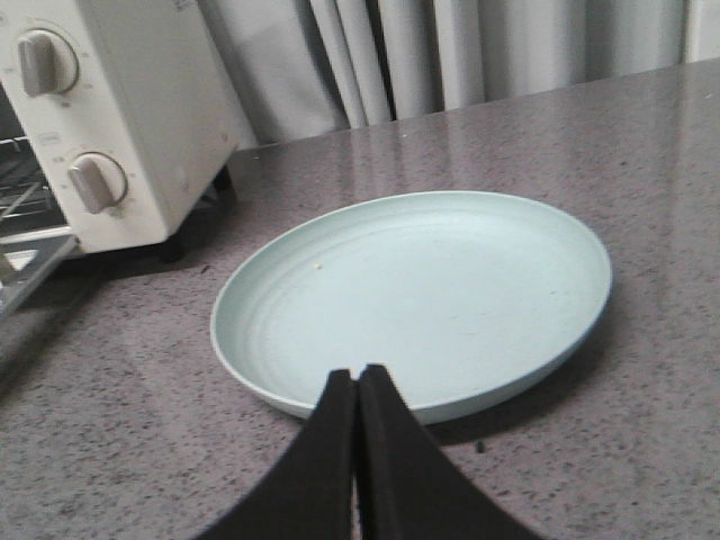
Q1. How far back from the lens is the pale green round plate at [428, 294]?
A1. around 30.6 cm

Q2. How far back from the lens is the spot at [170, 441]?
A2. around 24.8 cm

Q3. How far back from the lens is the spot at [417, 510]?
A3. around 6.6 cm

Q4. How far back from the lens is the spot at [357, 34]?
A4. around 59.7 cm

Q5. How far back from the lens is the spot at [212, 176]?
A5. around 46.8 cm

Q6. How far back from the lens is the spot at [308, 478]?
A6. around 7.4 cm

